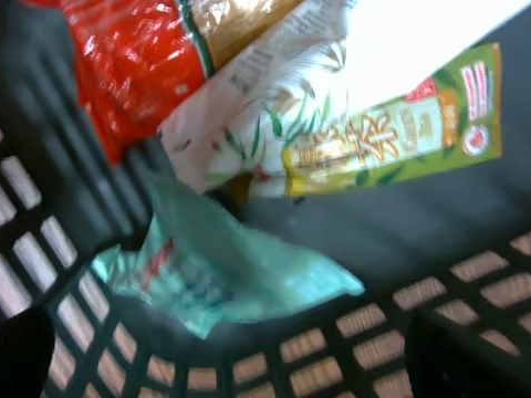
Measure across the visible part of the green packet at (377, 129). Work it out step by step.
Actual span ≈ 10.3 cm
Endpoints: (282, 153), (499, 99)
Apparent span = √((499 - 282)² + (153 - 99)²) = 224 px
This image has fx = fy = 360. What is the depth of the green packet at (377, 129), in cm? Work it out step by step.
Distance = focal length × actual span / apparent span = 360 × 10.3 / 224 = 16.6 cm
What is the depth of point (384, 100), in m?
0.15
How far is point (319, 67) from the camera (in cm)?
13.0
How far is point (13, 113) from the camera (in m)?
0.18
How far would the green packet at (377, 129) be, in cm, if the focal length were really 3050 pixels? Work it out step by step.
Distance = focal length × actual span / apparent span = 3050 × 10.3 / 224 = 140.2 cm
